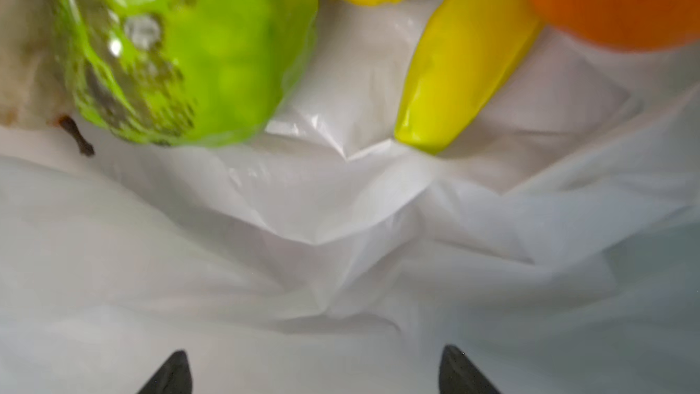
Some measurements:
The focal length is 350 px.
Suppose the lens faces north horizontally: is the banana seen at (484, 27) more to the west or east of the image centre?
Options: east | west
east
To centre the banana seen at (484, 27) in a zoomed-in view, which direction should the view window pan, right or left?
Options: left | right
right
